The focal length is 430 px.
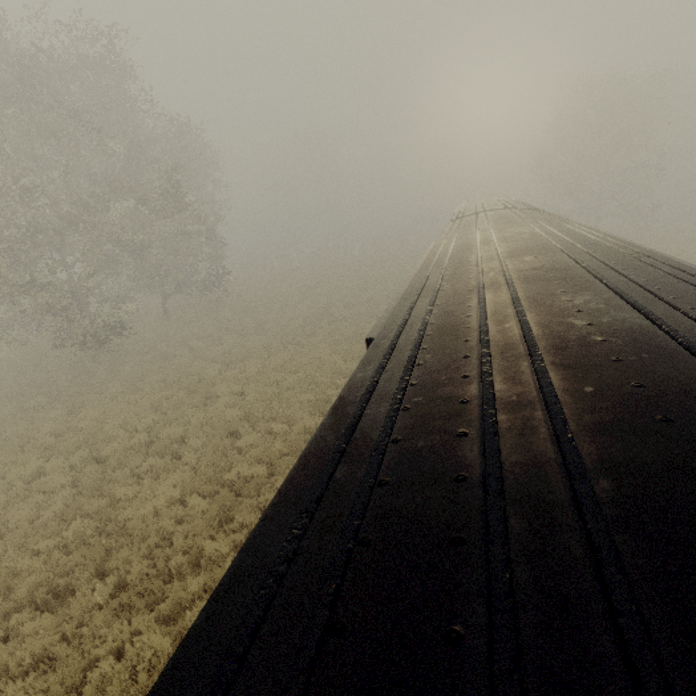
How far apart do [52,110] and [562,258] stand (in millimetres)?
21831

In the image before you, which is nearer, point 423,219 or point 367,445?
point 367,445

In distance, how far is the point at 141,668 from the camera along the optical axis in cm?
675

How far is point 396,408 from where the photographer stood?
2490 millimetres

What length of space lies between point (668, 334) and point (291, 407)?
42.0ft

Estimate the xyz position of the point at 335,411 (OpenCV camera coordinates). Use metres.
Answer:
(-0.08, 0.41, 2.79)

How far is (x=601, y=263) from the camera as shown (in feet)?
16.4

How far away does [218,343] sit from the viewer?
74.3 feet

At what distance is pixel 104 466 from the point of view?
42.1ft

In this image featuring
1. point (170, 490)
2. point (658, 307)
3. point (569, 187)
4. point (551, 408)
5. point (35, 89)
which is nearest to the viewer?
point (551, 408)

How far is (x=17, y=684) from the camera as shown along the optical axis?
6.77 meters

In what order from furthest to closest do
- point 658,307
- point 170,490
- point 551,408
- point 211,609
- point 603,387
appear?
point 170,490, point 658,307, point 603,387, point 551,408, point 211,609

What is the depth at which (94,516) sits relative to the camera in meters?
10.6

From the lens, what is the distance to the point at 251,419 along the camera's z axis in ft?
47.4

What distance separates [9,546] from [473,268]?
11.6m

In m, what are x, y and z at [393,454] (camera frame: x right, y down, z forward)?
(0.22, 0.52, 2.07)

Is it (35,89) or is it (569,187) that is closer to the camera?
(35,89)

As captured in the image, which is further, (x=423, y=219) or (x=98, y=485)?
(x=423, y=219)

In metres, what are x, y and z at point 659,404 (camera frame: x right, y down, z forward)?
(1.41, 0.26, 1.91)

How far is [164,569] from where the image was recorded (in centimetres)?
877
